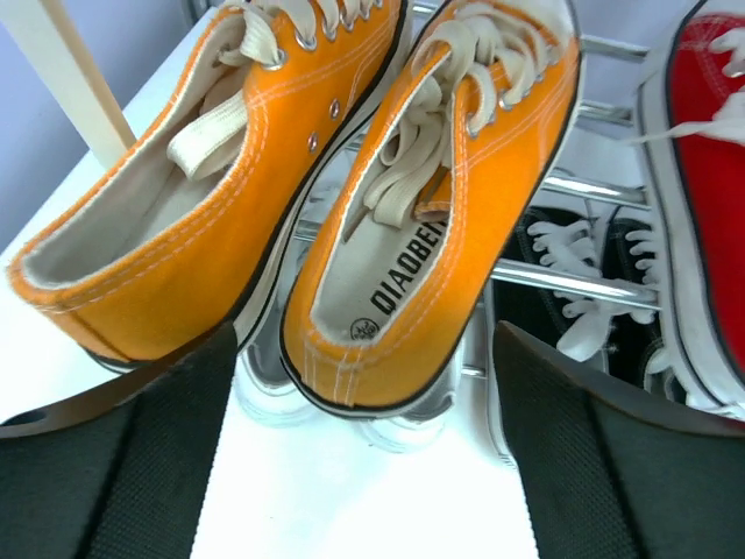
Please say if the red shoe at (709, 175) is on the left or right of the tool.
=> Right
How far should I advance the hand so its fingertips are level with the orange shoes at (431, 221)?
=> ~4.3 centimetres
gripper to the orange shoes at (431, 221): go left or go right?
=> Right
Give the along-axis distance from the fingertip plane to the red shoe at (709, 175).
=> ~7.7 centimetres
